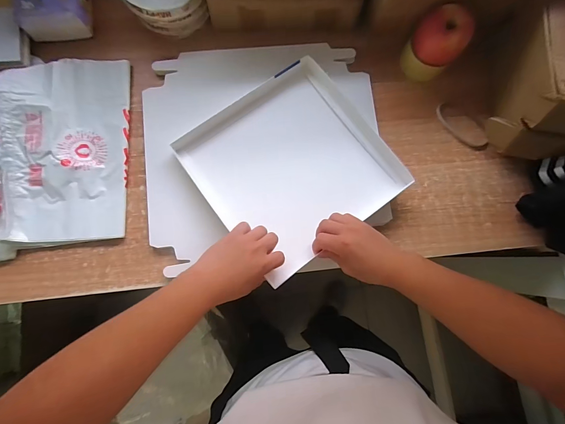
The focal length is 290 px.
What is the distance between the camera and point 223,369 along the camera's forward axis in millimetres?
735

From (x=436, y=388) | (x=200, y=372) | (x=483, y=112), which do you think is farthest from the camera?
(x=436, y=388)

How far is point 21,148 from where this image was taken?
1.508 feet

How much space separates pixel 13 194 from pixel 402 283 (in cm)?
57.2

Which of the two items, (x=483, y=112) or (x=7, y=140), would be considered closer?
(x=7, y=140)

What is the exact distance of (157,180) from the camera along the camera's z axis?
1.587 feet

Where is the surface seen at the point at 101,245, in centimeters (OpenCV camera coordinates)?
(-28.8, 5.3, 46.8)

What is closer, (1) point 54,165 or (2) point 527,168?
(1) point 54,165

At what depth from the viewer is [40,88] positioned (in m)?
0.474

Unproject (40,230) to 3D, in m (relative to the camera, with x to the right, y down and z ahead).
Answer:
(-0.380, 0.030, 0.462)

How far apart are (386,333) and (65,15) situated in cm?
138.2

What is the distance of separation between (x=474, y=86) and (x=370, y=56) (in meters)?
0.191

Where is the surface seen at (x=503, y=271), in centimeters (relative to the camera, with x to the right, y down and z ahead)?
(49.6, 13.4, 65.9)

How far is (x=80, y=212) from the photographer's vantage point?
47.1 centimetres

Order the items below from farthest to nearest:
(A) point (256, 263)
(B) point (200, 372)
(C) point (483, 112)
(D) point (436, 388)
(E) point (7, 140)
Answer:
(D) point (436, 388) → (B) point (200, 372) → (C) point (483, 112) → (E) point (7, 140) → (A) point (256, 263)

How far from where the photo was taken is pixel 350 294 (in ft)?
4.389

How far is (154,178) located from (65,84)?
0.215 meters

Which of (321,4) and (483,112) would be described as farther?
(483,112)

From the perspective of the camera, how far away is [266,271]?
385mm

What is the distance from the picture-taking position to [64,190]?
1.529ft

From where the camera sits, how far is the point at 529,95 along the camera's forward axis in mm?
448

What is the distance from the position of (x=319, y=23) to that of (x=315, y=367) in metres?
0.554

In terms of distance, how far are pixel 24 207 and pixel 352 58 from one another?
595 millimetres
